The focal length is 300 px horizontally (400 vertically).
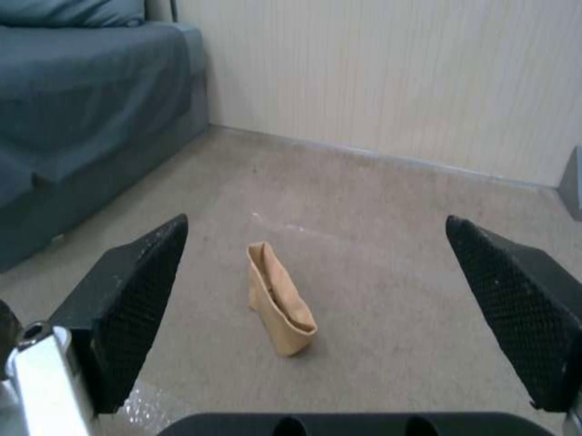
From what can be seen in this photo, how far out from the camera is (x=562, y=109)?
85.0 centimetres

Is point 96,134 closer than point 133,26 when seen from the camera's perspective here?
Yes

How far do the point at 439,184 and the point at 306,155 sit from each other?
457 millimetres

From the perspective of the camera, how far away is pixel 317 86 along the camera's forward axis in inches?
42.14

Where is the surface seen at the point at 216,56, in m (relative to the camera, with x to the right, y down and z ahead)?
(-0.298, -0.479, 1.157)

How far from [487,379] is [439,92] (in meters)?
0.695

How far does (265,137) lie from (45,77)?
0.712m

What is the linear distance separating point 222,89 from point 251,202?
52.5 centimetres

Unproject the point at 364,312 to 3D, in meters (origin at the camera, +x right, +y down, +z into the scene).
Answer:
(0.144, 0.141, 0.588)

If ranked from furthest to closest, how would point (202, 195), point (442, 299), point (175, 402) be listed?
1. point (202, 195)
2. point (442, 299)
3. point (175, 402)

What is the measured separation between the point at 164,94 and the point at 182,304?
0.581 m

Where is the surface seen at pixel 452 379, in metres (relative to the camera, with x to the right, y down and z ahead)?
(0.270, 0.203, 0.492)

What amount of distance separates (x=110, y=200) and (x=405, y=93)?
3.127 feet

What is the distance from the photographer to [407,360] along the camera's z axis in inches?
20.32

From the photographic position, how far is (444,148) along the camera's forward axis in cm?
100.9

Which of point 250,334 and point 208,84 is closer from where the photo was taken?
point 250,334

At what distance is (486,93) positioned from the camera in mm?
898

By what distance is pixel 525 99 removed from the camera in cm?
87.0

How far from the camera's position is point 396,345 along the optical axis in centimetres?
53.8

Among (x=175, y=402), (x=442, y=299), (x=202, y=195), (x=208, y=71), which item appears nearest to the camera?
(x=175, y=402)

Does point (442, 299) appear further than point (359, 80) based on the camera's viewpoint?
No

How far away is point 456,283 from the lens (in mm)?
649

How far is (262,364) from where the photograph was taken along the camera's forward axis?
0.507 meters
